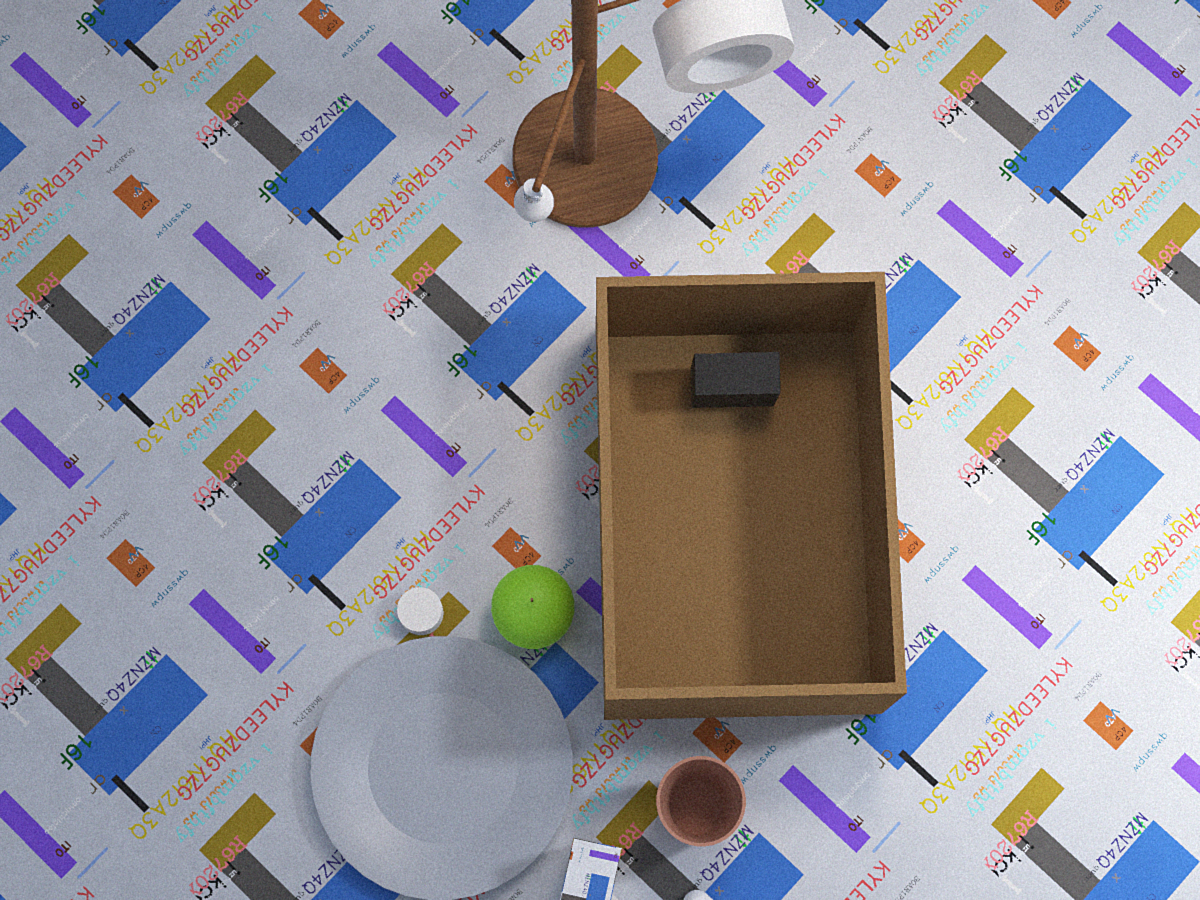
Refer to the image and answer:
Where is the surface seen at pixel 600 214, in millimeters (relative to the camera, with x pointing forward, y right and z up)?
(2175, 0, 231)

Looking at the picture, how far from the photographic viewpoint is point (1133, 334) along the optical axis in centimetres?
216.6

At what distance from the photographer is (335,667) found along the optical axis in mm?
2089

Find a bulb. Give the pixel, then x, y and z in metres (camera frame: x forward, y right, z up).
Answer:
(533, 202), at (1.889, -0.057, 0.210)

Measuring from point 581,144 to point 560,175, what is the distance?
0.199ft

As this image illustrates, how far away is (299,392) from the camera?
7.048 ft

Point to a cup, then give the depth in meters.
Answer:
[701,801], 2.059 meters

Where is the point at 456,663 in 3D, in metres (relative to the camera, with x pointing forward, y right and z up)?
(2.077, -0.134, -0.200)

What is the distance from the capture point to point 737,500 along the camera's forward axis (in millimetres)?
2124

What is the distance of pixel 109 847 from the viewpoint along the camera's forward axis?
2.05 m

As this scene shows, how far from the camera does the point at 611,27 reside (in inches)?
87.94

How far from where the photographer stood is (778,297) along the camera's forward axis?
2040 mm

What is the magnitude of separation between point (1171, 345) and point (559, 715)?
2.283 feet

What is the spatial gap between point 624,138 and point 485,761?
0.62 m

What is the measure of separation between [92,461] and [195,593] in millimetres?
165

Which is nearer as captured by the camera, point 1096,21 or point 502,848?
point 502,848

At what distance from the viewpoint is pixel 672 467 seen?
2.13 metres
